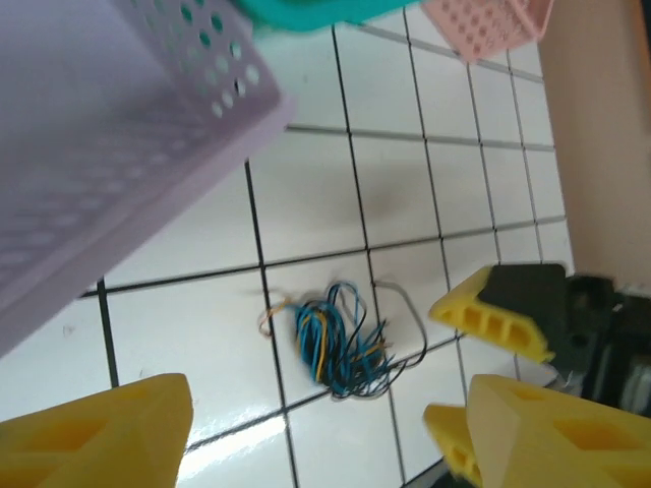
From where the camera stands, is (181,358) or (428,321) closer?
(181,358)

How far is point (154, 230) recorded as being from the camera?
157 millimetres

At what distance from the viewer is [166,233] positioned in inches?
9.54

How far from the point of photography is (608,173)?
57.4cm

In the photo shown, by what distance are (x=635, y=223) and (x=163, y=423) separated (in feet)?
2.198

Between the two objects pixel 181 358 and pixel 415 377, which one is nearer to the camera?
pixel 181 358

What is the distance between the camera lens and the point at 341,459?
300 mm

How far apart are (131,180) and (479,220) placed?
0.352 m

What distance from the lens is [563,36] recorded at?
23.54 inches

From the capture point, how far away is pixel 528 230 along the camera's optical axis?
0.504 metres

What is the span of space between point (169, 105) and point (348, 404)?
0.247 metres

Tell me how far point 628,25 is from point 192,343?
67.7 centimetres

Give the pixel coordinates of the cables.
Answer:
(341, 341)

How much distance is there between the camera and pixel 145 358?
228 mm

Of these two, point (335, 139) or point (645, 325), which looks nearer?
point (645, 325)

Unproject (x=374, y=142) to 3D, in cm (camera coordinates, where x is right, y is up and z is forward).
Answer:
(4.5, 9.2, 35.7)

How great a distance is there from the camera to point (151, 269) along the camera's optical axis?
23.5 cm

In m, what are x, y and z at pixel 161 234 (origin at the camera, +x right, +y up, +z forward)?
(-0.097, 0.007, 0.241)
